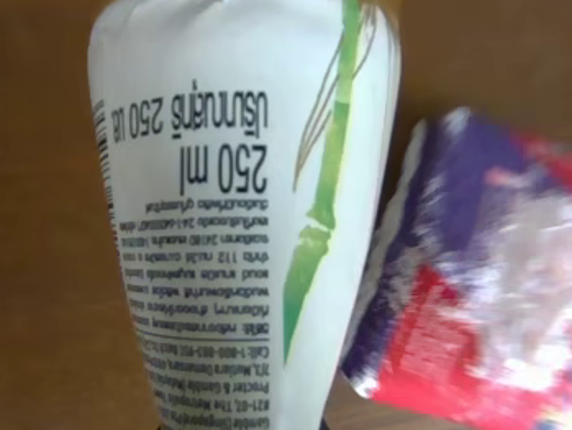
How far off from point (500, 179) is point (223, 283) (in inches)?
8.53

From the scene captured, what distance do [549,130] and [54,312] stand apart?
0.29 metres

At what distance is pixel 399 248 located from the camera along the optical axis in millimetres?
250

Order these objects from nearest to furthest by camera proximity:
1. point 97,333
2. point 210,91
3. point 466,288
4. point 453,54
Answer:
point 210,91
point 466,288
point 97,333
point 453,54

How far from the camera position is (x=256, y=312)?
63 mm

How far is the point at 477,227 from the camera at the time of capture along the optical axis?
0.25m

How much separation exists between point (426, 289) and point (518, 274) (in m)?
0.04

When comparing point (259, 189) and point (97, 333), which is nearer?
point (259, 189)

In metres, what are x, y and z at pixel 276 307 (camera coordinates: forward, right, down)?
(0.064, -0.001, 0.011)

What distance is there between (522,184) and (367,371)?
0.362ft

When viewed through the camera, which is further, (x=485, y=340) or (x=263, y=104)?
(x=485, y=340)

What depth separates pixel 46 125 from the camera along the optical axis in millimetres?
264

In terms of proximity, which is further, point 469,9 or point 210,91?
point 469,9

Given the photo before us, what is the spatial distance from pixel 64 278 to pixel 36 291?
0.050 ft

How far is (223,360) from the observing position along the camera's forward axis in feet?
0.21

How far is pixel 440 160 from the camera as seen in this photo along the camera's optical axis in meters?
0.25

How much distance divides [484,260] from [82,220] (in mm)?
193

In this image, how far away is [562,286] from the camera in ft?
0.80

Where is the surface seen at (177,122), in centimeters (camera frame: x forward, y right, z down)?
(6.3, -1.3, -1.1)

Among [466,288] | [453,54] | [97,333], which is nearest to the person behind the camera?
[466,288]

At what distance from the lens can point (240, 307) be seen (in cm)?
6.3

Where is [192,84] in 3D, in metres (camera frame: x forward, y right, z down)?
(0.063, -0.011, -0.015)

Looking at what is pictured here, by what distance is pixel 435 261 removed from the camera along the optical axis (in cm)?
24.3
